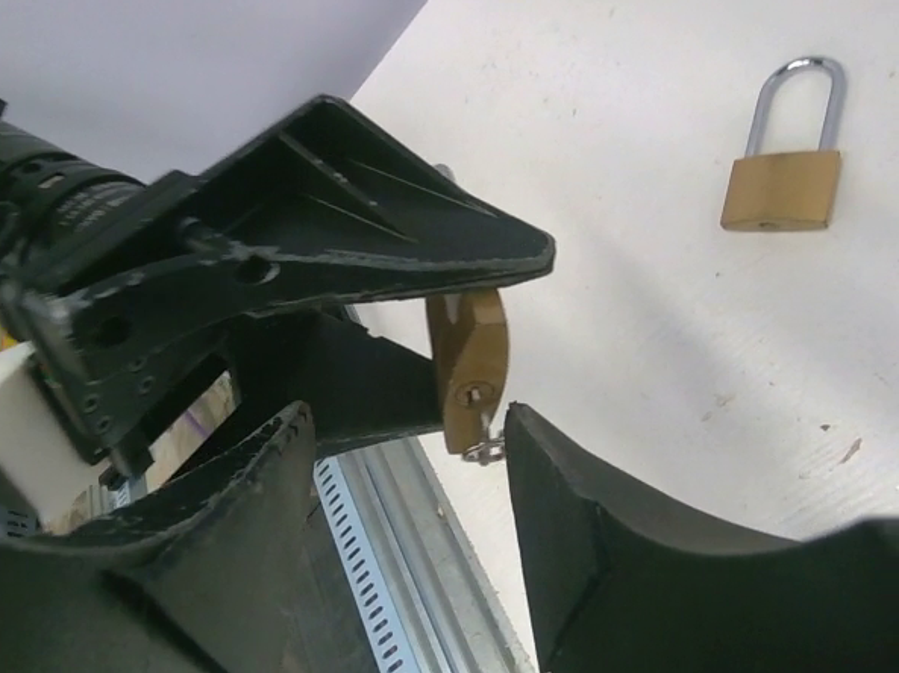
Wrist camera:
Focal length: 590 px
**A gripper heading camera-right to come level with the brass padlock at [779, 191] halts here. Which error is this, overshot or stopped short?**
stopped short

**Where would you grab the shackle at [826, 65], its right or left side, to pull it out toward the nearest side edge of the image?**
right

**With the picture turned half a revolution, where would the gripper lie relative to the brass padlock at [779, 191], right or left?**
right

